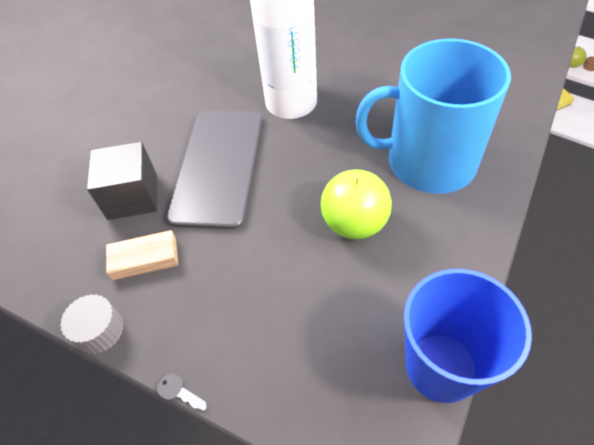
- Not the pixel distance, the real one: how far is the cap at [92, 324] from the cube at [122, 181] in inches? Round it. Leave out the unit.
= 5
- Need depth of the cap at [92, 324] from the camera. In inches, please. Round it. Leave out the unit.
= 15
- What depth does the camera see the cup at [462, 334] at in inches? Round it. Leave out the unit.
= 15
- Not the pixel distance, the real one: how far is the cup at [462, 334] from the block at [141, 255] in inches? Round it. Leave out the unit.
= 11
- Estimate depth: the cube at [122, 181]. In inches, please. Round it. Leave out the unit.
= 18
